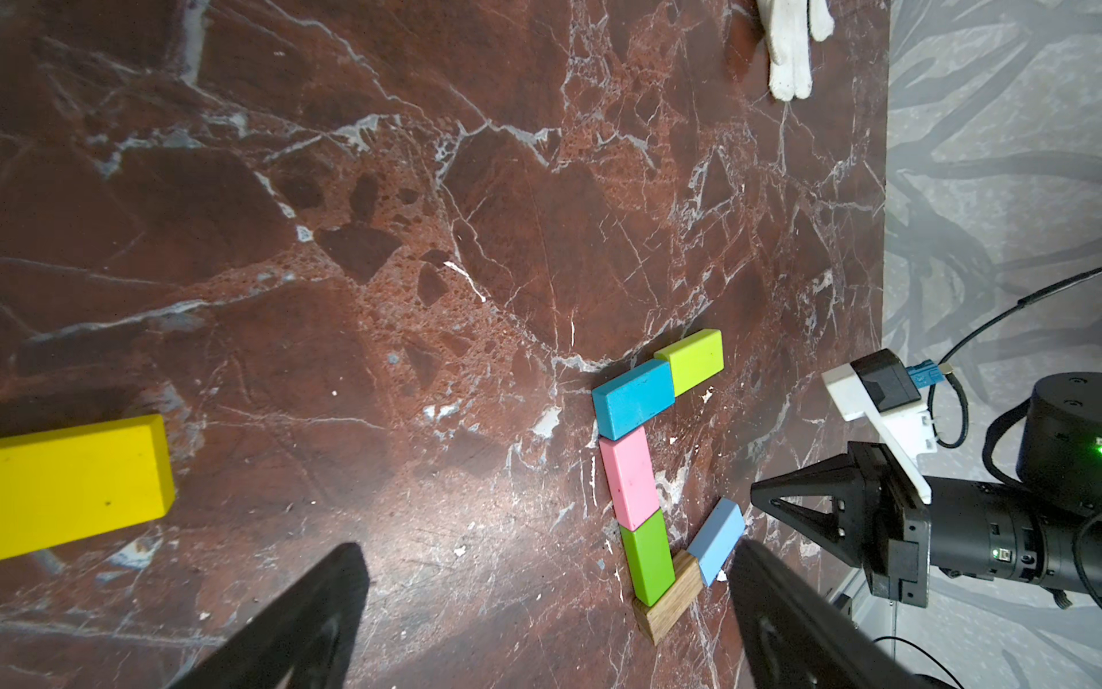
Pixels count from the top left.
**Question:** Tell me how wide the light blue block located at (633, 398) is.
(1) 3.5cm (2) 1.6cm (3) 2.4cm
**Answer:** (1) 3.5cm

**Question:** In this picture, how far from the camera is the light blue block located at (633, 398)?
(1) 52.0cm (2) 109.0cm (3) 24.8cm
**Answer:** (3) 24.8cm

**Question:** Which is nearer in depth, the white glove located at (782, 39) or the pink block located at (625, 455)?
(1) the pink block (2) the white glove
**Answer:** (1) the pink block

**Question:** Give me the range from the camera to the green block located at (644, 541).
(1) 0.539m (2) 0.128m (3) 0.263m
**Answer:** (3) 0.263m

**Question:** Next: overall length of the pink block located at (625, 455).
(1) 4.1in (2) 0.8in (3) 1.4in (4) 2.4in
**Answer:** (4) 2.4in

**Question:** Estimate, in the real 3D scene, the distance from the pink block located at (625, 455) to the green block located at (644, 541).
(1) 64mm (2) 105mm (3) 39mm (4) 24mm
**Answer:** (1) 64mm

